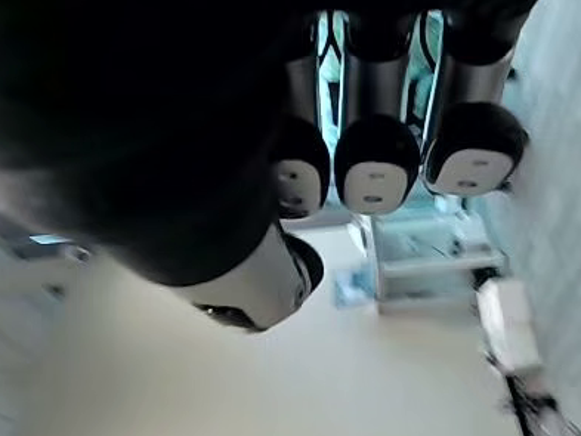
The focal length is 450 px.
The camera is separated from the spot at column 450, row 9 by 8.1 cm.
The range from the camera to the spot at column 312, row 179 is 12.3 cm.
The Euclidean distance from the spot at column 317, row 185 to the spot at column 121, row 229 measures 6.2 cm.
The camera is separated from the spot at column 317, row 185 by 12.3 cm.
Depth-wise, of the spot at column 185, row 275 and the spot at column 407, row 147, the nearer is the spot at column 185, row 275.
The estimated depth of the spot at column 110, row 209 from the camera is 6.8 cm.
